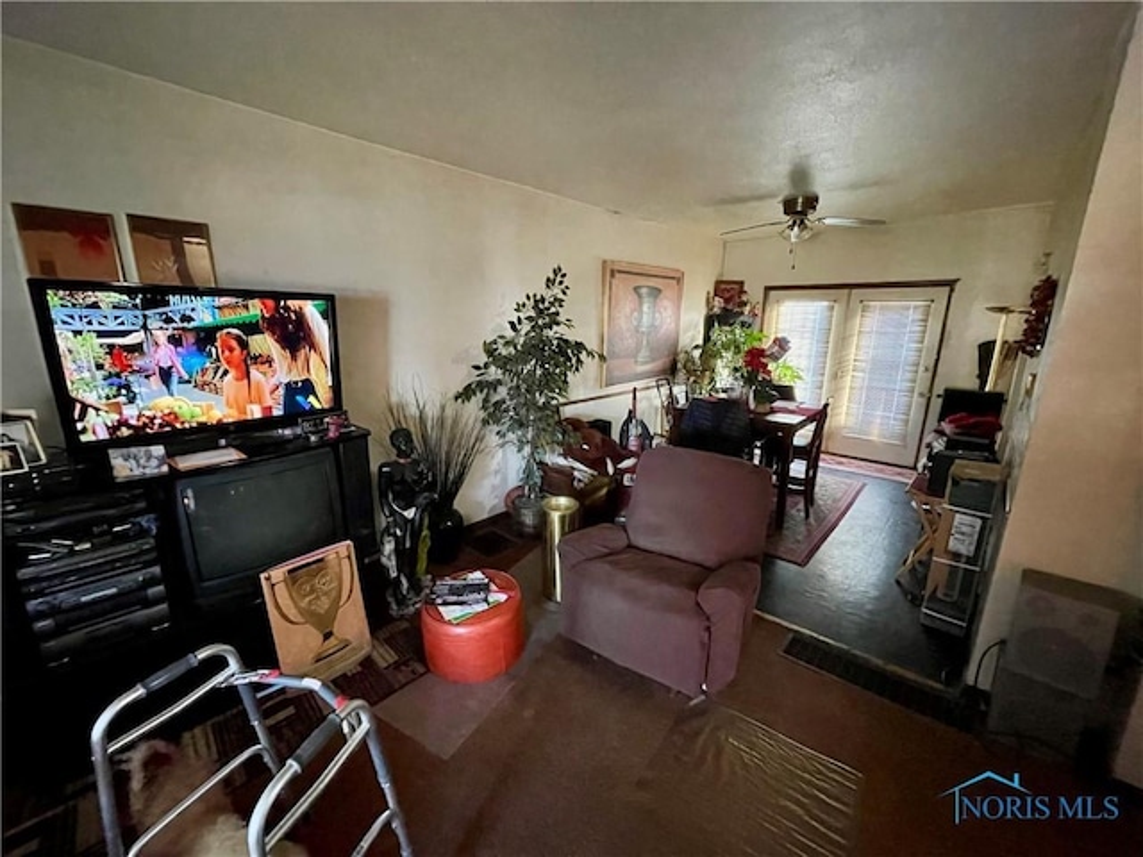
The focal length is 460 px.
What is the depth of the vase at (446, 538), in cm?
291.4
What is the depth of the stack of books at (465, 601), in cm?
204.7
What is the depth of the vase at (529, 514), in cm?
336.1
